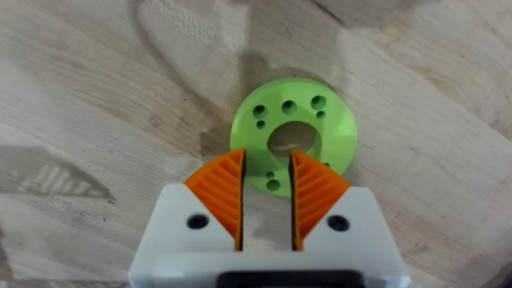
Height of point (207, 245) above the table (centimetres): 11.9
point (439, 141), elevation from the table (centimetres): 0.0
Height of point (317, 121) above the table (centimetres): 2.0
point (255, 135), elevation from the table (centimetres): 2.6
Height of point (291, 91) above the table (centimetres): 1.9
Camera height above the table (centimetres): 19.1
